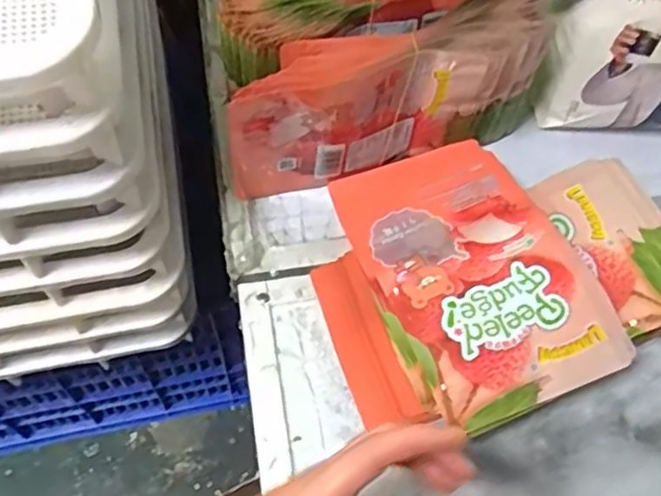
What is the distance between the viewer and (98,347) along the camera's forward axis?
28.81 inches

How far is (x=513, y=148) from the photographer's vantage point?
702mm

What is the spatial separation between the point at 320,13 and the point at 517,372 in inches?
12.92

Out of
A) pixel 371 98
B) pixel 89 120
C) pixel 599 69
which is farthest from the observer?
pixel 599 69

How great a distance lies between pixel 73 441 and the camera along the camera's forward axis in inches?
44.75

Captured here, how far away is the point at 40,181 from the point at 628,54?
0.51m

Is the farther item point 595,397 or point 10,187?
point 595,397

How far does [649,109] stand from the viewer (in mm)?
647

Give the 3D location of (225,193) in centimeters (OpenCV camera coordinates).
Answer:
(-10.0, -5.2, 64.4)

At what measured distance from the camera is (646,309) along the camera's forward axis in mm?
543

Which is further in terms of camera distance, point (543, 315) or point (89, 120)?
point (543, 315)

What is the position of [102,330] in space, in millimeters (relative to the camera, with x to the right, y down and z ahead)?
(-235, 85, 699)

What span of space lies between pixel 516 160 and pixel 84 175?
0.43m

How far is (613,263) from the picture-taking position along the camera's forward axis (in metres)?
0.57

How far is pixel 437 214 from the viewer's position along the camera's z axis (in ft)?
1.96

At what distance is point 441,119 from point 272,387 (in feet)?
0.94

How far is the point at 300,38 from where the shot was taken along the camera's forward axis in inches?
21.33

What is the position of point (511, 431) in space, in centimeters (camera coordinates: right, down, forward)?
(14.8, 15.0, 54.7)

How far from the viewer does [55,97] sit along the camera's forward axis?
1.441 feet

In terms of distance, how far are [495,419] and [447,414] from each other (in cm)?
3.6

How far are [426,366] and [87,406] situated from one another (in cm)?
72.4

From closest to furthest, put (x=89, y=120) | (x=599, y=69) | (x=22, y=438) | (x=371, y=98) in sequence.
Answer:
1. (x=89, y=120)
2. (x=371, y=98)
3. (x=599, y=69)
4. (x=22, y=438)

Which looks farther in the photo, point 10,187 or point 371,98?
point 371,98
